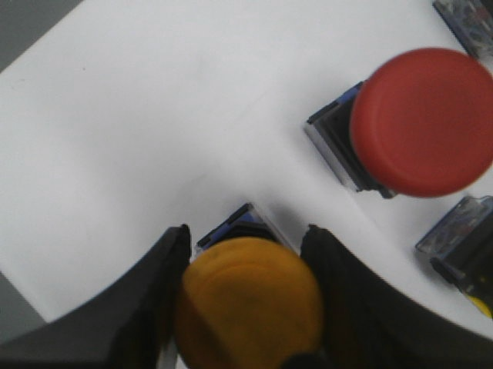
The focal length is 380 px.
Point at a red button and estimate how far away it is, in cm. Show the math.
Pixel: (421, 115)
Edges: (421, 49), (421, 196)
Size in the image = 196 - 49 = 147 px
True size ≈ 3.7 cm
Depth = focal length × true size / size in the image = 380 × 3.7 / 147 = 9.6 cm
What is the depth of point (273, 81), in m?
0.170
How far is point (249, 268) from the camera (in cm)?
9.5
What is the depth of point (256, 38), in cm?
16.9
